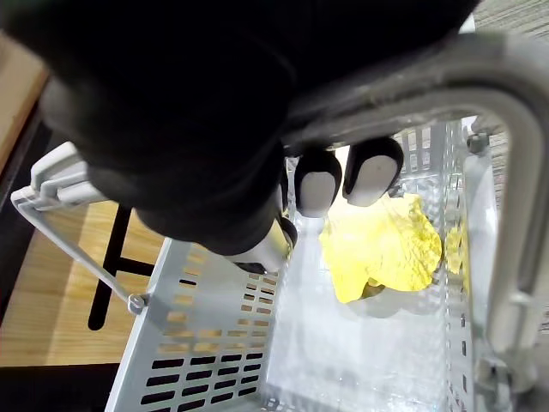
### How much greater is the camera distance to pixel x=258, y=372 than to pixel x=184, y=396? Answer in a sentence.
The gap is 9.2 centimeters.

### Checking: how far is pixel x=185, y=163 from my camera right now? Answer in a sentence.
Pixel x=185, y=163 sits about 5.3 centimeters away.

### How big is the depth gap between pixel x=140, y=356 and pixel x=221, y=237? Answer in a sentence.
My estimate is 12.5 centimeters.

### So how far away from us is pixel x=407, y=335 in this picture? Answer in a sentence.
It's about 27.0 centimeters away.

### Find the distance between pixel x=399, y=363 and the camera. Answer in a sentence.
The depth is 26.7 centimeters.

